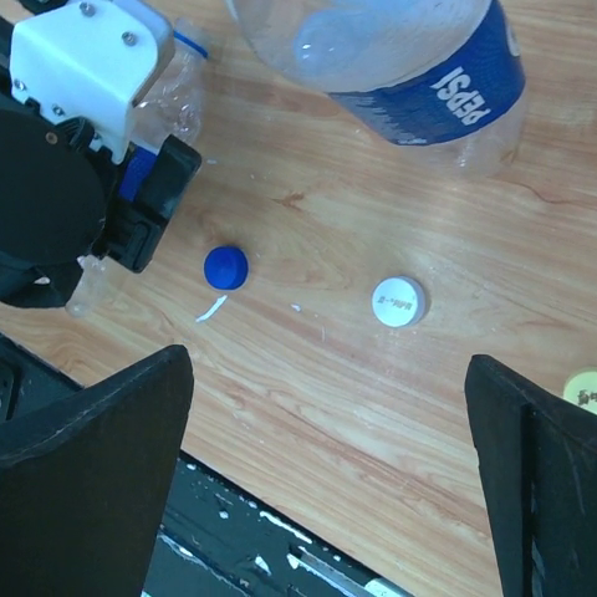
If only the right half of the picture were kept, would the white cap at pixel (x=398, y=299) be cropped out?
No
If the image is cropped to the columns between its left edge and the blue cap at pixel (x=226, y=266)'s center, is the white cap at pixel (x=398, y=299)'s center inside the crop?
No
